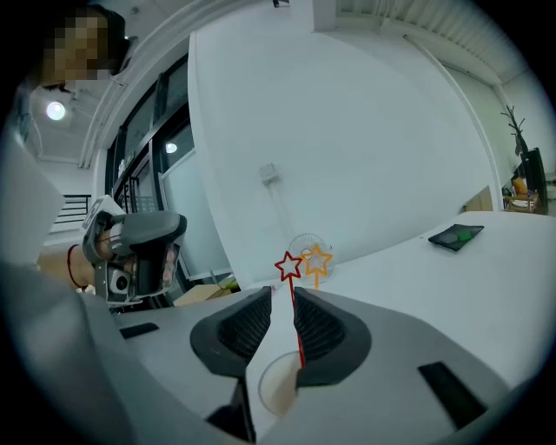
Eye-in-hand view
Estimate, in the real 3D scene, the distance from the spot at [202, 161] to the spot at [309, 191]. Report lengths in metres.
0.646
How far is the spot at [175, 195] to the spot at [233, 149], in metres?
1.005
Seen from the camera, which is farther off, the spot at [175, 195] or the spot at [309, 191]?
spot at [175, 195]
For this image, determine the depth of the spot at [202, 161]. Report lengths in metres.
0.676
